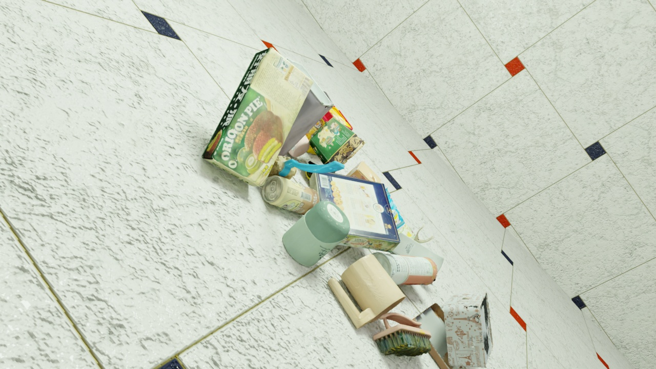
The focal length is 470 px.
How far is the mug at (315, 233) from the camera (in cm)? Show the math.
Edge pixels: (291, 256), (341, 210)
True size parallel to the image plane ≈ 12.8 cm
Apparent size = sqrt((341 - 291)^2 + (256 - 210)^2) = 68 px
Depth = focal length * true size / apparent size = 470 * 12.8 / 68 = 88.5 cm
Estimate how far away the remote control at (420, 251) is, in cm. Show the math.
Edge pixels: (397, 244), (442, 265)
True size parallel to the image plane ≈ 12.7 cm
Apparent size = sqrt((442 - 397)^2 + (265 - 244)^2) = 50 px
Depth = focal length * true size / apparent size = 470 * 12.7 / 50 = 119.4 cm
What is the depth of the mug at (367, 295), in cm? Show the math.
Edge pixels: (350, 264), (384, 314)
True size parallel to the image plane ≈ 11.4 cm
Apparent size = sqrt((384 - 350)^2 + (314 - 264)^2) = 60 px
Depth = focal length * true size / apparent size = 470 * 11.4 / 60 = 89.3 cm
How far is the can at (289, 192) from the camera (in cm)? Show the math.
Edge pixels: (262, 186), (315, 204)
True size parallel to the image plane ≈ 11.3 cm
Apparent size = sqrt((315 - 262)^2 + (204 - 186)^2) = 56 px
Depth = focal length * true size / apparent size = 470 * 11.3 / 56 = 94.8 cm
